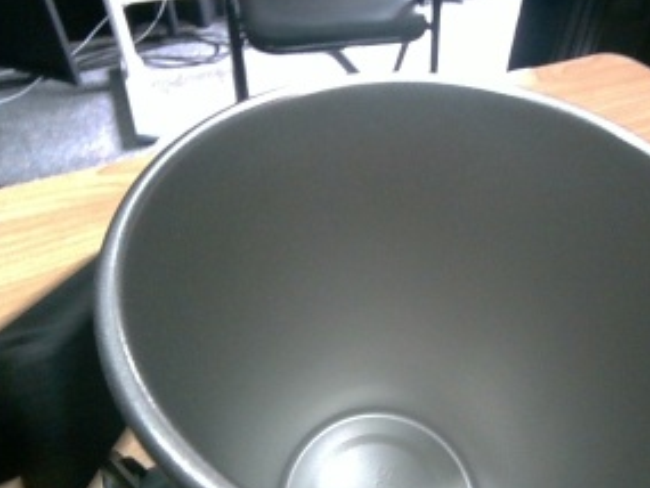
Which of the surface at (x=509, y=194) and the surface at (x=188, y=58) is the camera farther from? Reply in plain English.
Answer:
Out of the surface at (x=509, y=194) and the surface at (x=188, y=58), the one further from the camera is the surface at (x=188, y=58).
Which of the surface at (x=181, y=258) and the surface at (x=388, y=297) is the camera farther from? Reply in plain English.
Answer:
Out of the surface at (x=181, y=258) and the surface at (x=388, y=297), the one further from the camera is the surface at (x=388, y=297).
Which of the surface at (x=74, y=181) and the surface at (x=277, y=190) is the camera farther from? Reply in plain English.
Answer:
Out of the surface at (x=74, y=181) and the surface at (x=277, y=190), the one further from the camera is the surface at (x=74, y=181).
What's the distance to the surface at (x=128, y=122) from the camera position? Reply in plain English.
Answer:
The picture puts the surface at (x=128, y=122) at a depth of 151.8 cm.
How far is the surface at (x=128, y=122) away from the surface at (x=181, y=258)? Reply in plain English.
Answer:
The 3D distance between the surface at (x=128, y=122) and the surface at (x=181, y=258) comes to 158.9 cm.
